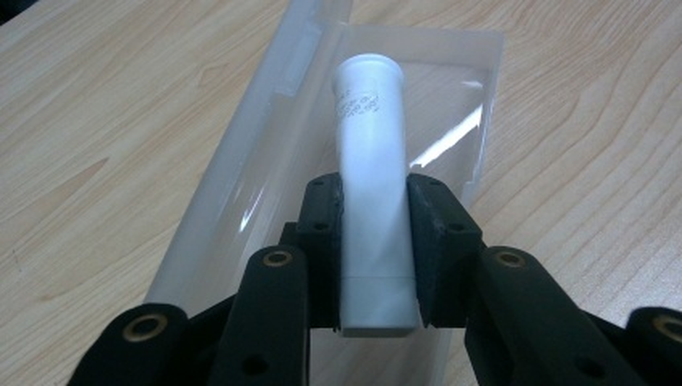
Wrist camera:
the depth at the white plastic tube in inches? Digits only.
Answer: 4
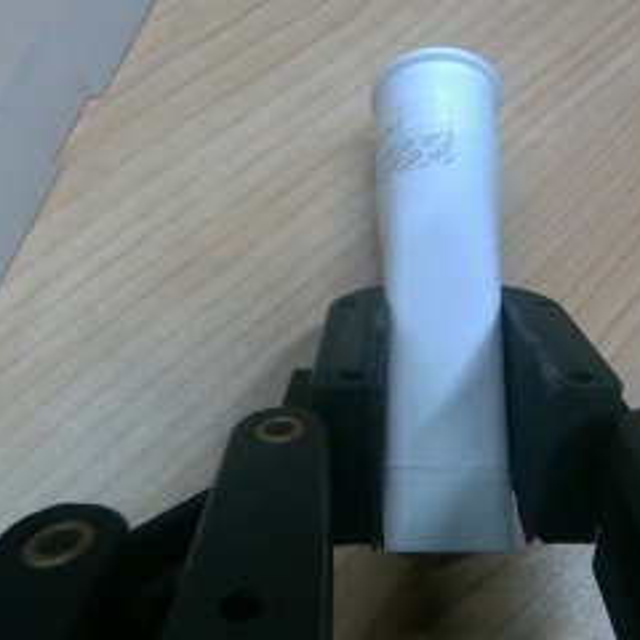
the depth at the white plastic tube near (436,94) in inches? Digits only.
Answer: 4
